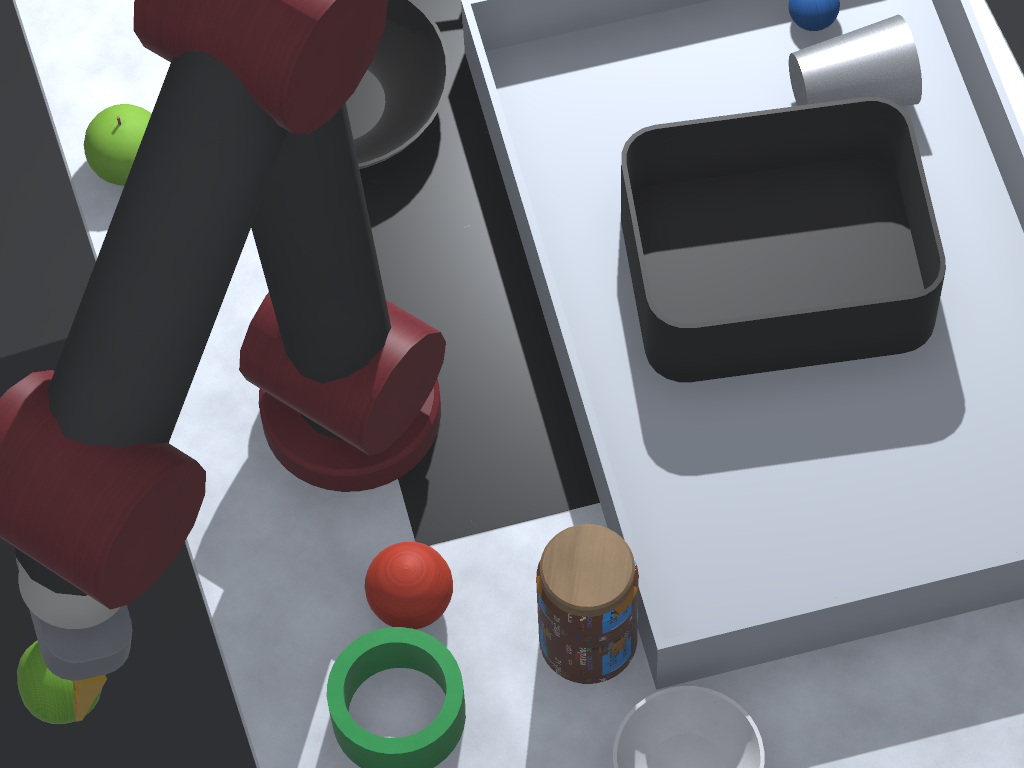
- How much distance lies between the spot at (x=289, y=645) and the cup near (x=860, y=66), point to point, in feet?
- 2.2 feet
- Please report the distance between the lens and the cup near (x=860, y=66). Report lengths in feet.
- 8.0 feet
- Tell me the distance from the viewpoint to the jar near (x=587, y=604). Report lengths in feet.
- 7.0 feet
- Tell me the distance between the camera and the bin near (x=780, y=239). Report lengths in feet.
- 8.0 feet
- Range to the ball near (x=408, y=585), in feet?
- 7.3 feet
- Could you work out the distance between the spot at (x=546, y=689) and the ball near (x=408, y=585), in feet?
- 0.4 feet
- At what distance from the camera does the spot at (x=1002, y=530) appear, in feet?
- 7.6 feet
